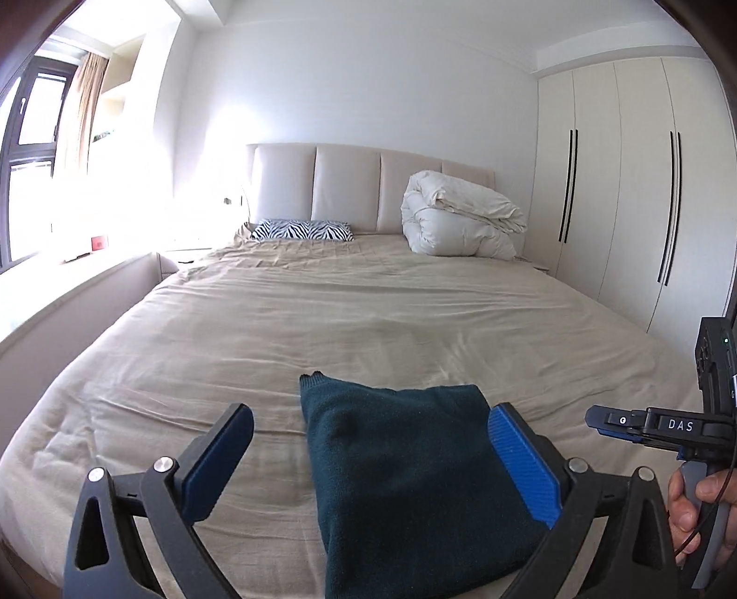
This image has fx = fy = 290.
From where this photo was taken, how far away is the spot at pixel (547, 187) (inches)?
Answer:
Somewhere near 74.8in.
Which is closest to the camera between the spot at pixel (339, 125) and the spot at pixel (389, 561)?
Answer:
That's the spot at pixel (389, 561).
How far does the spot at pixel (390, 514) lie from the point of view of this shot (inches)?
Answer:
7.5in or so.
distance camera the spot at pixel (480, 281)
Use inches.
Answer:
Roughly 39.8in from the viewpoint.
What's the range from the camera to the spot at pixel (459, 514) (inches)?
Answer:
Around 7.5in.
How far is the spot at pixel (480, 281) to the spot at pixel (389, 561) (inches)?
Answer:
Estimated: 38.8in.
